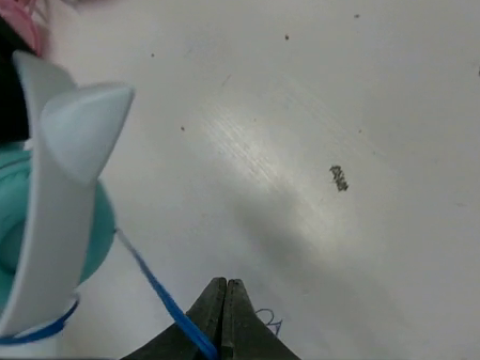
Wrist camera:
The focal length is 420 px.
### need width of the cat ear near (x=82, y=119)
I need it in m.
0.034 m.

